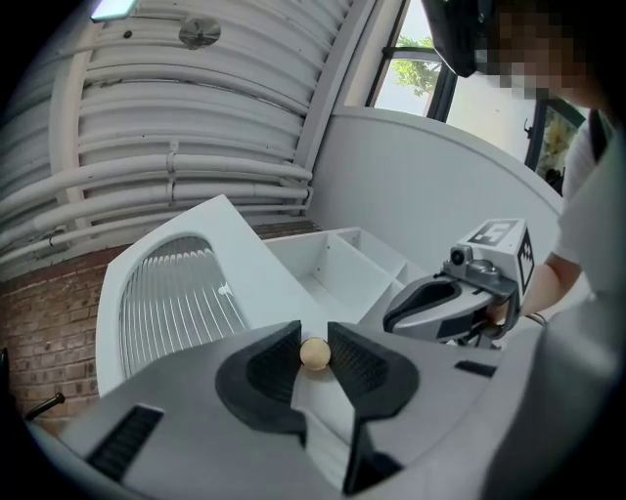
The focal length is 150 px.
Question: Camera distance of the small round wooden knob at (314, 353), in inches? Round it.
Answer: That's 4 in.

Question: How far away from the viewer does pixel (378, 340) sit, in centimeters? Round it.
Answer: Its depth is about 7 cm.

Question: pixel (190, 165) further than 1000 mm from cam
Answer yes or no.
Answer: No

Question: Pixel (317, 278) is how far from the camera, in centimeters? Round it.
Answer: 72 cm from the camera.

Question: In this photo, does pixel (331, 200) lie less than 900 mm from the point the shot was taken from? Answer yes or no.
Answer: No

